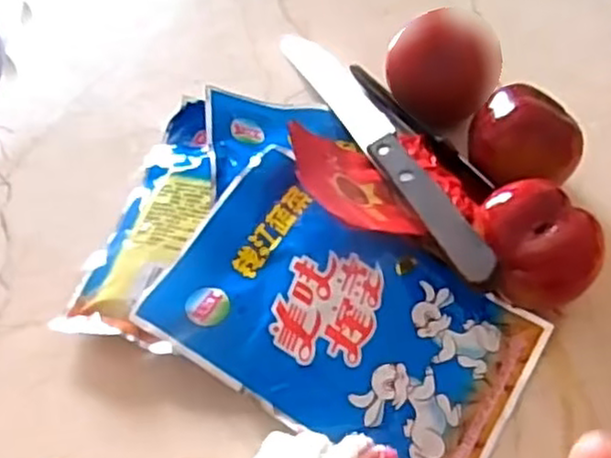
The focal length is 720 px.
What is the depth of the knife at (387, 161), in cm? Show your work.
Edges: (293, 35), (489, 279)
Physical size parallel to the image plane: about 14.7 cm
Apparent size = sqrt((489 - 293)^2 + (279 - 35)^2) = 313 px
Distance from the camera = focal length * physical size / apparent size = 720 * 14.7 / 313 = 33.8 cm
